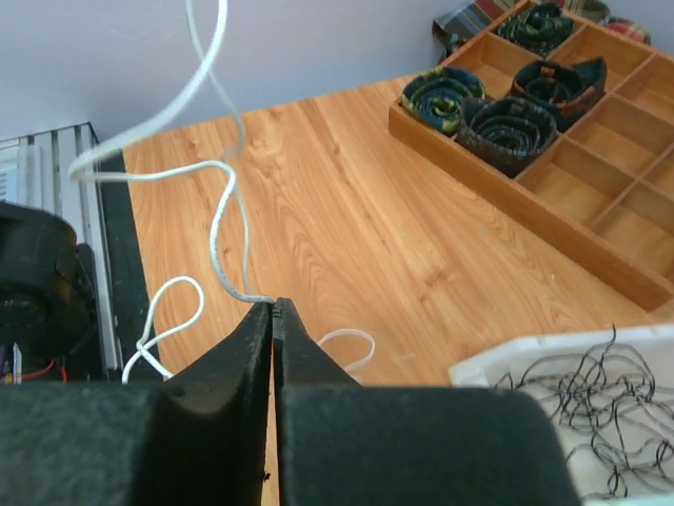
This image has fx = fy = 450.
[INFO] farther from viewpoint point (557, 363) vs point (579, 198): Point (579, 198).
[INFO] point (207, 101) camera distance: 61.9 centimeters.
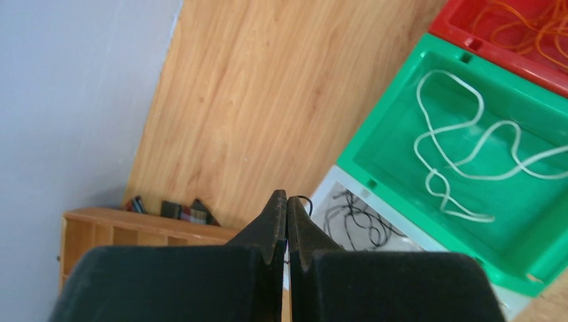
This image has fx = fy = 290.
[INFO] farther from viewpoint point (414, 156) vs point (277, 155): Point (277, 155).
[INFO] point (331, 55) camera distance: 32.5 centimeters.
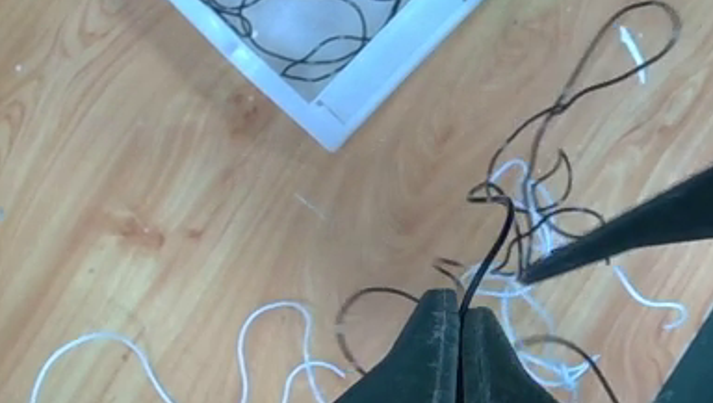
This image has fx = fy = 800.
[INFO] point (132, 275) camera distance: 45.9 centimeters.
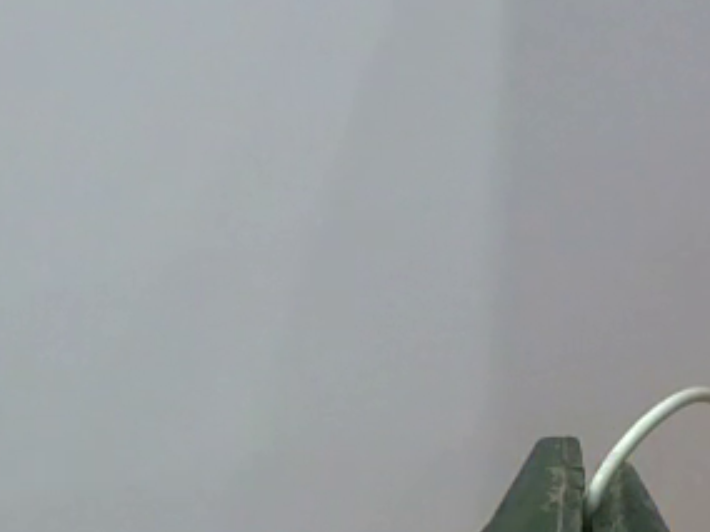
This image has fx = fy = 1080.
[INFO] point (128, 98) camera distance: 74.9 centimeters.
